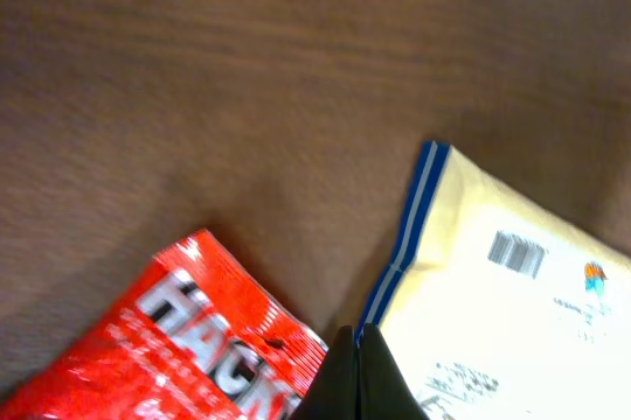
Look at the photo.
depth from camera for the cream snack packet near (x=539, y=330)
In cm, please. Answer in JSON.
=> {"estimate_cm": 19.4}
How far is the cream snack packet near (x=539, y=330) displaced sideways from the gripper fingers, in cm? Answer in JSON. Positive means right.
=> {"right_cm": 9.1}
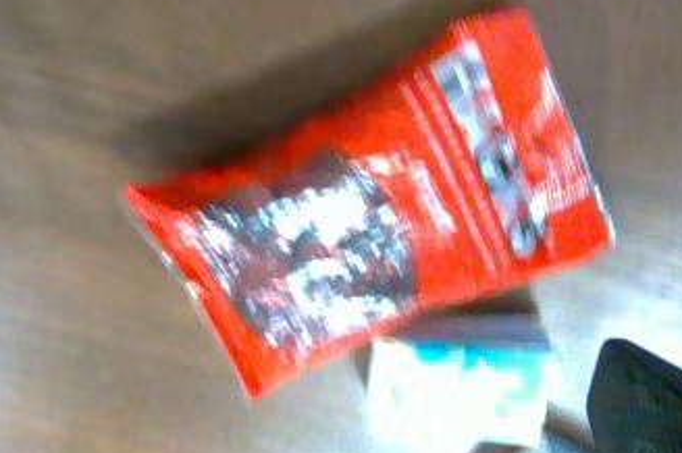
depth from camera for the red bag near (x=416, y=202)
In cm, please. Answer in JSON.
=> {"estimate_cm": 25.9}
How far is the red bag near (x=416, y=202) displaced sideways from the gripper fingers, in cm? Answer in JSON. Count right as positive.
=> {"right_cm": 5.8}
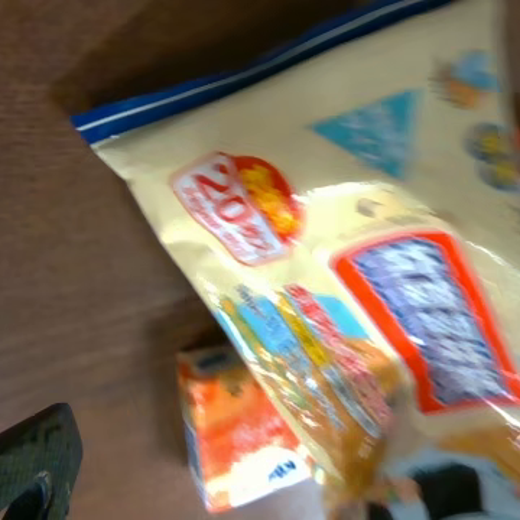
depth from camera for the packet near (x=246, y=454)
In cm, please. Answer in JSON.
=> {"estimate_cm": 20.5}
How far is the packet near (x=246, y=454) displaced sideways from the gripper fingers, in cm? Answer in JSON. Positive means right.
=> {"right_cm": -2.9}
